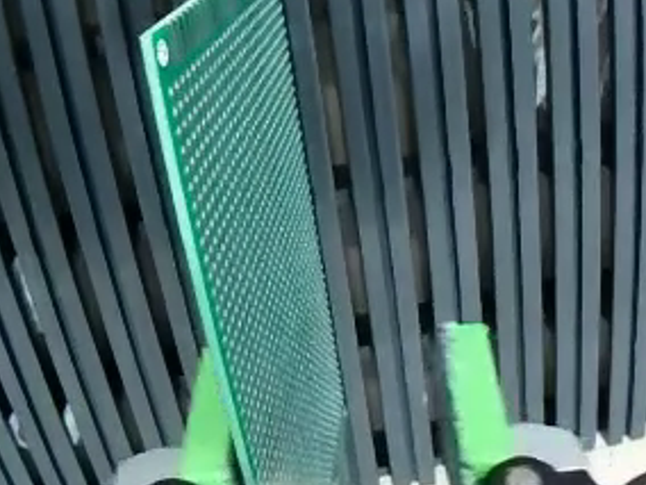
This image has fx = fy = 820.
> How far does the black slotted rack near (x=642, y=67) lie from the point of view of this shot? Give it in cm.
approximately 17.4 centimetres
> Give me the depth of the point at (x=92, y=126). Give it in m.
approximately 0.171 metres
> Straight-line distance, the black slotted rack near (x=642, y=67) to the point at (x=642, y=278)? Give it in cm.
approximately 5.5 centimetres
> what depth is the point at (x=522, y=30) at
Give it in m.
approximately 0.168 metres
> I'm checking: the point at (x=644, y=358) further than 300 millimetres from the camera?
no
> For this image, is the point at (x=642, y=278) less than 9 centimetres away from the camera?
no
